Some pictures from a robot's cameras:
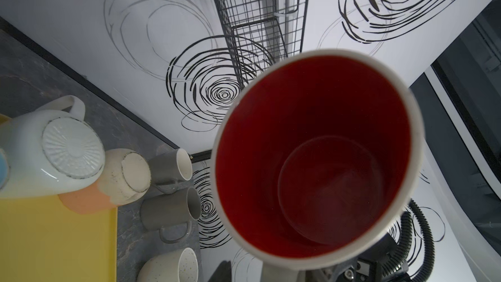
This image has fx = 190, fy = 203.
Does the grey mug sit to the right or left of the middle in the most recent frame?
Left

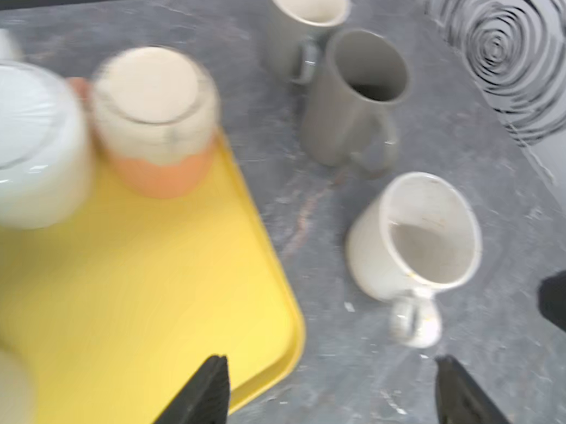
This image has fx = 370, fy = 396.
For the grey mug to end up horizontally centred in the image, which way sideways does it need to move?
Left

